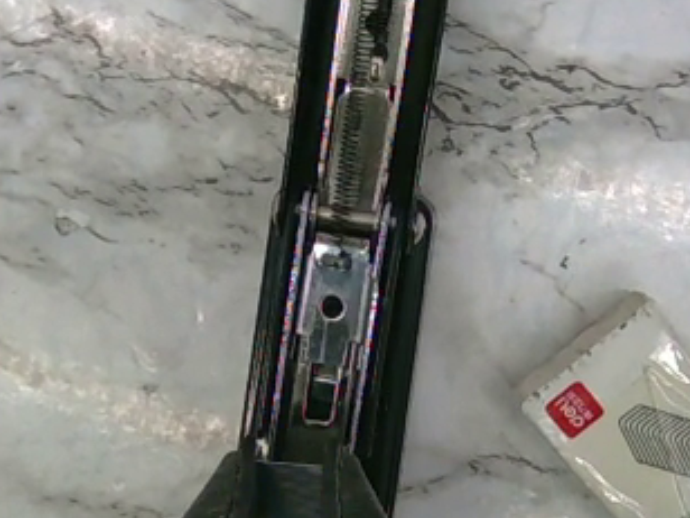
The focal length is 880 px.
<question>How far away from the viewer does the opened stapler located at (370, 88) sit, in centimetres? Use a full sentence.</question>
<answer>The distance from the camera to the opened stapler located at (370, 88) is 15.3 cm.</answer>
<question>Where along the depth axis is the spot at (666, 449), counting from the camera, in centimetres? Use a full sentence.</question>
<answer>From the lens, the spot at (666, 449) is about 16.2 cm away.</answer>
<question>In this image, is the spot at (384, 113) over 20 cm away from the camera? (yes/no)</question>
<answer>no</answer>
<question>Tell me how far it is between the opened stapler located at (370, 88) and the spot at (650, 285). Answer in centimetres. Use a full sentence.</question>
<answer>The segment joining the opened stapler located at (370, 88) and the spot at (650, 285) has a length of 7.0 cm.</answer>
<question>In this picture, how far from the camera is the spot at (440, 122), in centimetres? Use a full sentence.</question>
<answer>The image puts the spot at (440, 122) at a depth of 17.9 cm.</answer>
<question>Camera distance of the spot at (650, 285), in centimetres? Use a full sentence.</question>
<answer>The camera is separated from the spot at (650, 285) by 17.7 cm.</answer>
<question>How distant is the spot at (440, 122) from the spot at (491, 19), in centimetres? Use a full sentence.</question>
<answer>The spot at (440, 122) lies at a distance from the spot at (491, 19) of about 2.2 cm.</answer>
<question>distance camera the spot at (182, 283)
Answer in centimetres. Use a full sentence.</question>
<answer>The estimated depth of the spot at (182, 283) from the camera is 18.4 cm.</answer>
